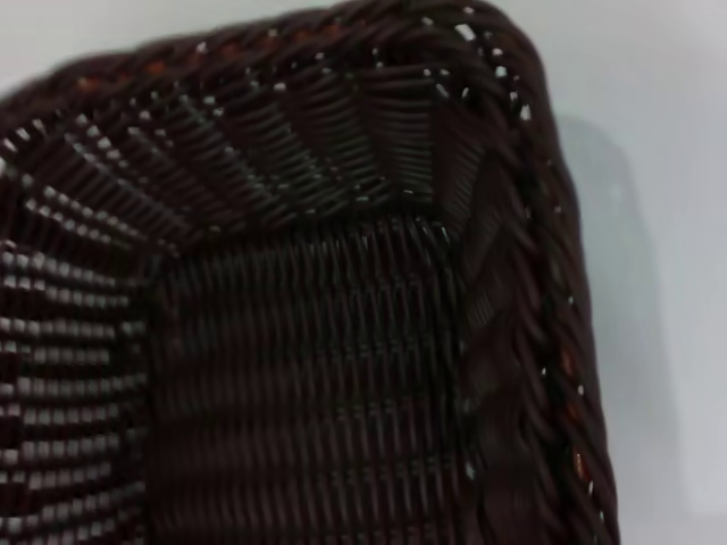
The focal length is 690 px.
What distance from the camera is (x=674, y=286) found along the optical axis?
0.271m

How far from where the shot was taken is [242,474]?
28.3 cm

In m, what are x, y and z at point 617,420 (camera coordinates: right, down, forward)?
(0.093, 0.056, 0.263)

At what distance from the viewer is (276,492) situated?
0.279 meters

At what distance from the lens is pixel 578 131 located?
29.0 cm

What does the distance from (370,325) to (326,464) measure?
0.059 meters

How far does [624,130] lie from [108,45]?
0.241 m

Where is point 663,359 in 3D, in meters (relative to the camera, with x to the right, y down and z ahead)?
(0.112, 0.033, 0.265)

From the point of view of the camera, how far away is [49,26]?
34.2 cm

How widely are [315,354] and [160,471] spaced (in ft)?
0.269

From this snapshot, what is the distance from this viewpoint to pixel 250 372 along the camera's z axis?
0.292 meters

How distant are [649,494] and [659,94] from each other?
160 millimetres

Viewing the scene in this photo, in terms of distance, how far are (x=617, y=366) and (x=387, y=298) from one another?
9.4 cm

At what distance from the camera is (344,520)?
0.272 metres

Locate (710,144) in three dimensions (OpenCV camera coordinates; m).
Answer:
(0.137, -0.052, 0.280)

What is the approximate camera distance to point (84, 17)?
34.0 cm

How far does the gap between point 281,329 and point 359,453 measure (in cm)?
6.1

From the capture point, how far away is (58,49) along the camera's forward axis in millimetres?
339
